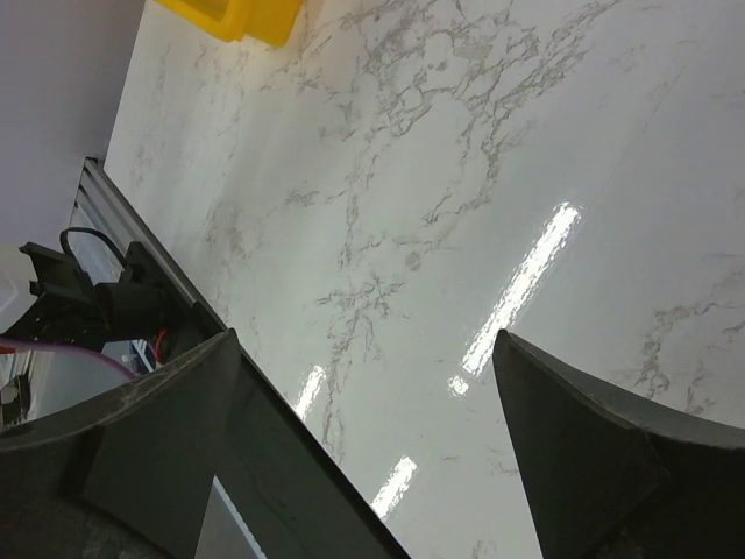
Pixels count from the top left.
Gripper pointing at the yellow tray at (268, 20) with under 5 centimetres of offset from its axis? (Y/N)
N
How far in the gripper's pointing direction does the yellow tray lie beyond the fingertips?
Roughly 31.3 centimetres.
